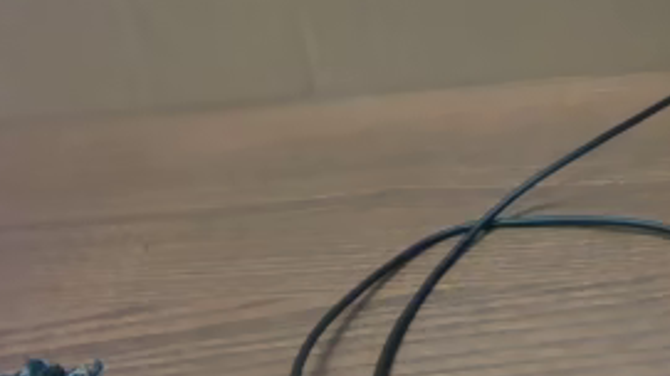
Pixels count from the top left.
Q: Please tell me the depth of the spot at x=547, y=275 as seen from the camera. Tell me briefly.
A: 40.6cm, roughly.
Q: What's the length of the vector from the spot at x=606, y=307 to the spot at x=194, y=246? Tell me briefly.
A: About 24.7cm, straight-line.
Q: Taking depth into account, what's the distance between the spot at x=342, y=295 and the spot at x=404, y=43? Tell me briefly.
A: 26.6cm or so.
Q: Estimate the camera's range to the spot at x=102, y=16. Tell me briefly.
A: About 67.2cm.
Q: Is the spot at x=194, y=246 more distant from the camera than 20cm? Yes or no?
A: Yes
